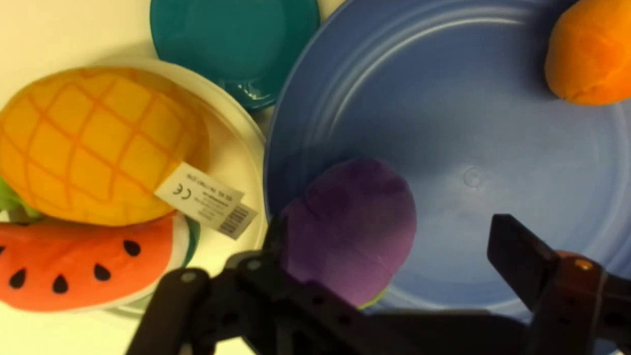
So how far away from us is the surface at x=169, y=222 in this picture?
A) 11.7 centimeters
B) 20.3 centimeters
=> B)
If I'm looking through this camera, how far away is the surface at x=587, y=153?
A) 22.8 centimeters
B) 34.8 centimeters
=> A)
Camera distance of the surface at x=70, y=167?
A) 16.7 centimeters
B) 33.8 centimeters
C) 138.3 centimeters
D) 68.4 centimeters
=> A)
